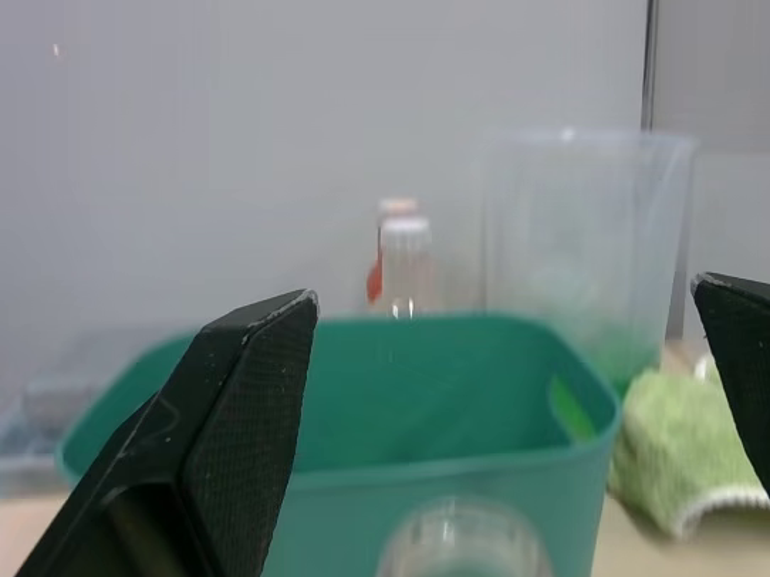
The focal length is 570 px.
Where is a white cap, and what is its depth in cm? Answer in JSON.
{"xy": [405, 233], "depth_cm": 44.8}
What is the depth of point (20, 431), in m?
0.444
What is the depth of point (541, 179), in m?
0.451
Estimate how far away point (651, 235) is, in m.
0.471
